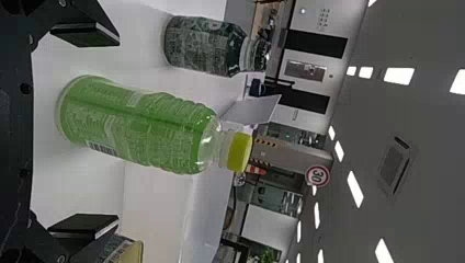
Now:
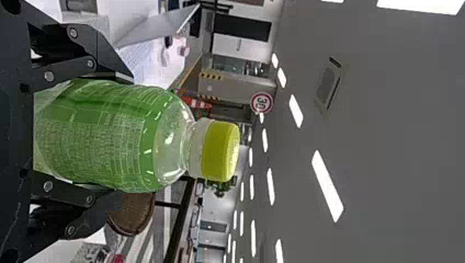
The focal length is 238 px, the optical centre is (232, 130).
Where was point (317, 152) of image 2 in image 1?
[382, 241]
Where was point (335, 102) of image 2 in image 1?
[403, 185]
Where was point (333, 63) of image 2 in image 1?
[400, 143]
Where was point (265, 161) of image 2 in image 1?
[317, 240]
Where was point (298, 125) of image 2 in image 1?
[358, 204]
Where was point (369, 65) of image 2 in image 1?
[444, 150]
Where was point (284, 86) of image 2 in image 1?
[341, 160]
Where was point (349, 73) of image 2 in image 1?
[419, 156]
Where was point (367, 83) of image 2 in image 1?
[444, 170]
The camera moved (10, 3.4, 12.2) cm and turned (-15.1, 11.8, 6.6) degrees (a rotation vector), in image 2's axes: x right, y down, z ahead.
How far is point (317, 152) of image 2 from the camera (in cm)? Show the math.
Same point in image 1: (382, 241)
Lens distortion: small
Without the rotation = (382, 241) rotated by (15.1, -11.8, -6.6) degrees = (319, 153)
Shift in x = 319 - 317 = 2 px, too small to triangulate
Depth by eye ≈ 406.6 cm
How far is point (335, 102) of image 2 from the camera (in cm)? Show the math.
Same point in image 1: (403, 185)
Lens distortion: small
Without the rotation = (403, 185) rotated by (15.1, -11.8, -6.6) degrees = (337, 104)
Shift in x = 337 - 335 = 2 px, too small to triangulate
Depth by eye ≈ 377.5 cm
